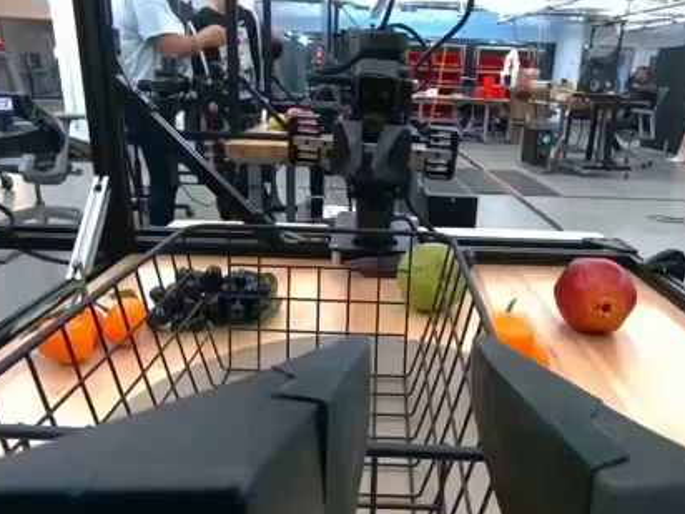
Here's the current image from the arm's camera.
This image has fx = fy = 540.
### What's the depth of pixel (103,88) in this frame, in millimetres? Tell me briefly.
The depth of pixel (103,88) is 641 mm.

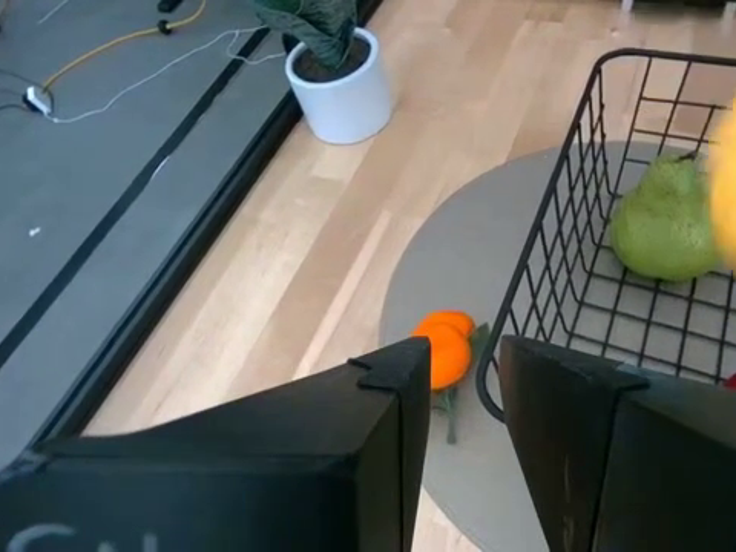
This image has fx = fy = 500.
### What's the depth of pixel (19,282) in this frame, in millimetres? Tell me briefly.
The depth of pixel (19,282) is 1766 mm.

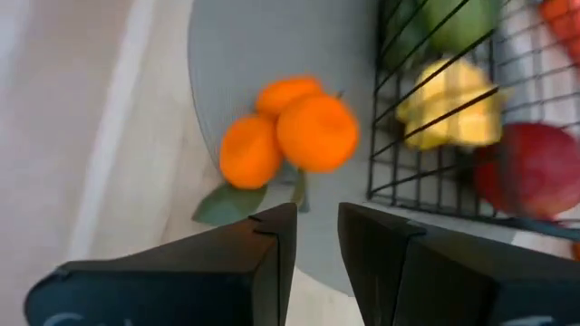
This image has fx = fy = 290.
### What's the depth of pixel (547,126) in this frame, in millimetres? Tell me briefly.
The depth of pixel (547,126) is 233 mm.

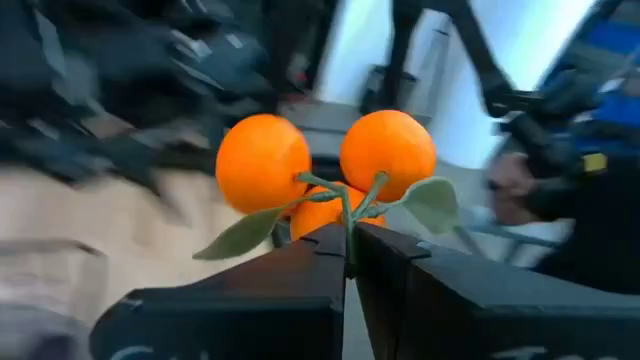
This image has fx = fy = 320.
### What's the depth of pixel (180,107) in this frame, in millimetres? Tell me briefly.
The depth of pixel (180,107) is 277 mm.

